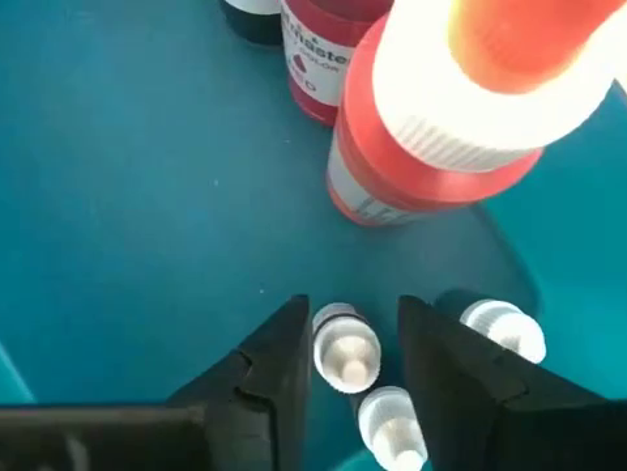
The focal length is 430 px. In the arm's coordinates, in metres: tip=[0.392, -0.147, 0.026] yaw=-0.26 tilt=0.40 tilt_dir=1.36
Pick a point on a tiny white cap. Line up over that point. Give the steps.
Tiny white cap: at (348, 352)
Where the gripper would land: (347, 298)
Error right in the picture ≈ -0.001 m
Error up in the picture ≈ -0.011 m
Picture right, in the arm's axes = (cos(yaw), sin(yaw)) = (cos(-0.26), sin(-0.26)) = (0.966, -0.257)
Picture up, in the arm's axes = (-sin(yaw), cos(yaw)) = (0.257, 0.966)
Move = error right × picture right + error up × picture up = -0.001 × (0.966, -0.257) + (-0.011) × (0.257, 0.966) = (-0.004, -0.010) m
New position = tip + move = (0.392, -0.147) + (-0.004, -0.010) = (0.388, -0.157) m
Distance to move = √((-0.004)² + (-0.010)²) = 0.011 m
Lined up already (within 0.02 m)? 0.011 < 0.02, so yes
